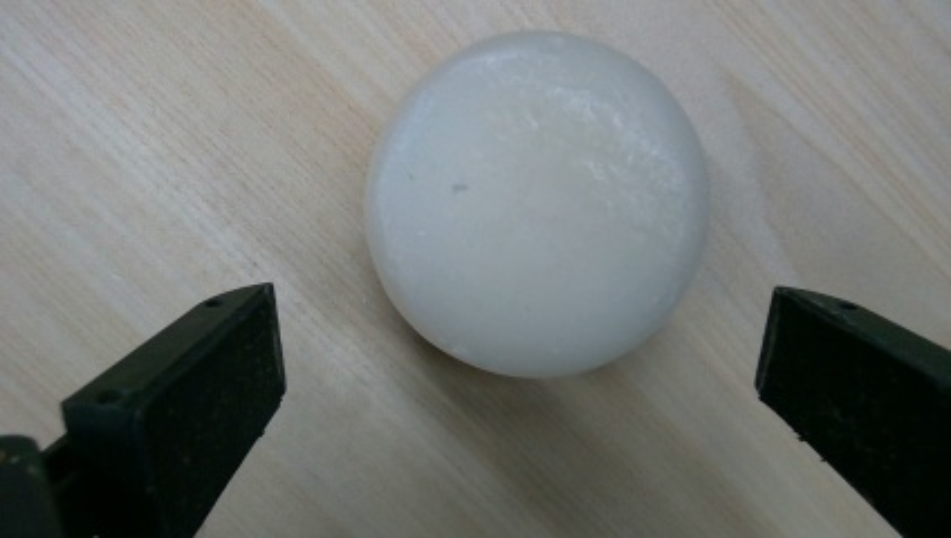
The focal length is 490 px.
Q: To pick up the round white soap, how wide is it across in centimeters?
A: 6.1 centimeters
